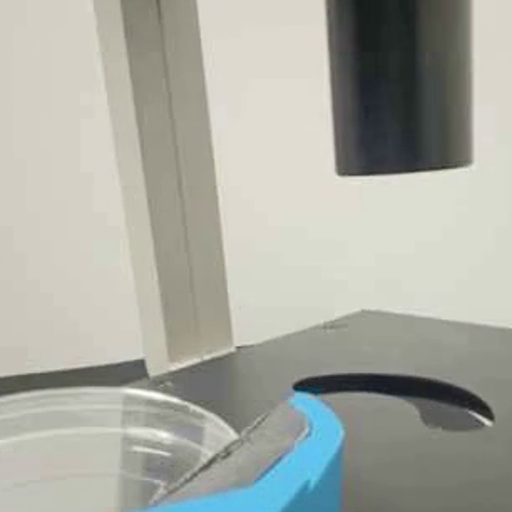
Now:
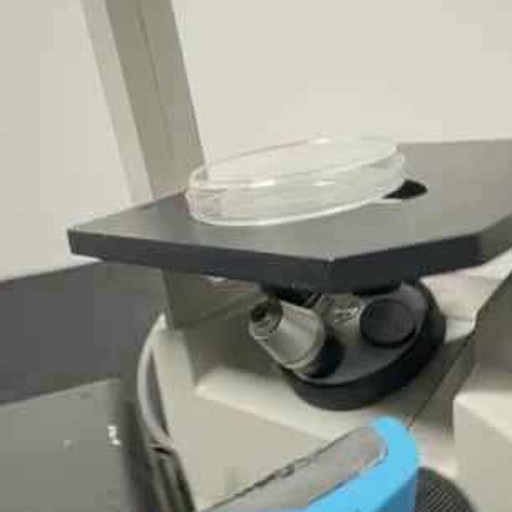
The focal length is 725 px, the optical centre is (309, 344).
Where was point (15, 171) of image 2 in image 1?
[34, 268]
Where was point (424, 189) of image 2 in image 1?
[489, 414]
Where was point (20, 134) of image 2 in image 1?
[44, 233]
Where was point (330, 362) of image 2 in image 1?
out of view
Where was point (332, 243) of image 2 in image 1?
out of view
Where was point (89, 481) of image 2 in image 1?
out of view
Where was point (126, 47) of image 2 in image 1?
[158, 201]
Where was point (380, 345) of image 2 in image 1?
out of view
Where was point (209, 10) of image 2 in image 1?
[248, 140]
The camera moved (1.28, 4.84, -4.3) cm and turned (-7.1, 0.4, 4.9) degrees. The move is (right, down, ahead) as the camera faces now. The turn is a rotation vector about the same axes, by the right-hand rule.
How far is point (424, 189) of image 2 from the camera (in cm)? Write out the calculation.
Same point in image 1: (489, 414)
Lens distortion: small
With the camera's turn undone = (489, 414) rotated by (7.1, -0.4, -4.9) degrees = (485, 309)
Disparity in y = 309 − 189 = 120 px
Pixels from centre = 309 − 344 = -35 px
Depth = (focal length × move down − pixels from centre × move ahead) ÷ disparity = (725 × 4.84 − (-35) × (-4.3)) ÷ 120 = (3509 − 150.5) ÷ 120 = 3358.5 ÷ 120 = 28.0 cm
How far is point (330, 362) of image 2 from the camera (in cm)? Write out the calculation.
Same point in image 1: out of view, so can't triangulate
Estimated depth ≈ 30.0 cm
